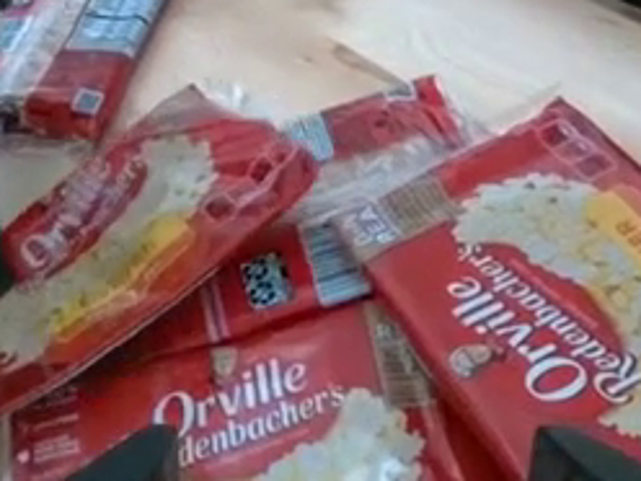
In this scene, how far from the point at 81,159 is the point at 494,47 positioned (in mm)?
196

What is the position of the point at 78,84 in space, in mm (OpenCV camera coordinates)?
(-115, -74, 401)

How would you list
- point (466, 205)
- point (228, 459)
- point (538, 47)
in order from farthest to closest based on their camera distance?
1. point (538, 47)
2. point (466, 205)
3. point (228, 459)

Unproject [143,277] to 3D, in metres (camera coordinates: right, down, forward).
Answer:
(-0.062, 0.013, 0.292)

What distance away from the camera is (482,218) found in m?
0.313

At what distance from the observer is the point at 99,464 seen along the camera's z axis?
88 millimetres

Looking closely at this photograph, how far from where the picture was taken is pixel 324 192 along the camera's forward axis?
342 millimetres

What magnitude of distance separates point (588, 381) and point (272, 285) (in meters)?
0.115

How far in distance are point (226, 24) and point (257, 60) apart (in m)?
0.038

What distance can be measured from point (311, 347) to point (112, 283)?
0.075 metres

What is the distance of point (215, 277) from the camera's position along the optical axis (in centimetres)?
31.4

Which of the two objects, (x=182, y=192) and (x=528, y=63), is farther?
(x=528, y=63)

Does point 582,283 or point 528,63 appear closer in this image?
point 582,283

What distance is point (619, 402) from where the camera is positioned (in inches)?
10.11

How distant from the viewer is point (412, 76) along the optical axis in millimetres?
391

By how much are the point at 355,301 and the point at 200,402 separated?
66 millimetres

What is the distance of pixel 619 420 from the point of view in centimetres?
25.3

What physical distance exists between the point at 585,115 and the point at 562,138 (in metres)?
0.015

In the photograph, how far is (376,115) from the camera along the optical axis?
0.371 m

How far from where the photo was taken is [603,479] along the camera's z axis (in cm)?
8.7

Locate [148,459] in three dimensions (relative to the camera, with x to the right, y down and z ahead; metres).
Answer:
(-0.019, 0.024, 0.090)

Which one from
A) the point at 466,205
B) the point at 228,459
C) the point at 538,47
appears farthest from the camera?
the point at 538,47

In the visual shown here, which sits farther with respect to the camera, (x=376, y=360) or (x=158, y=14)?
(x=158, y=14)
